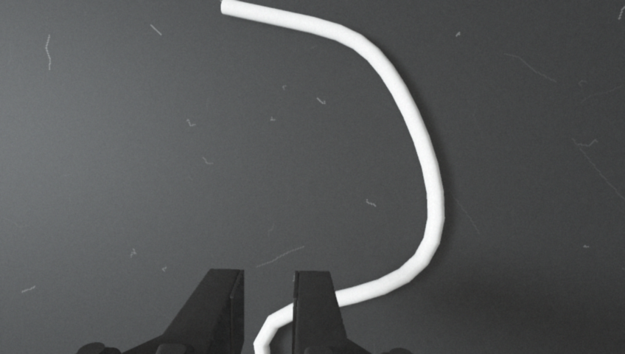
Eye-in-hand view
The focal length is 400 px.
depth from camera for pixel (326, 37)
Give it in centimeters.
17.5 cm
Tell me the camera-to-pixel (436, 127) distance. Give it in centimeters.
17.0 cm
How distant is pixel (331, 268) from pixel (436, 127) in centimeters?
7.5 cm
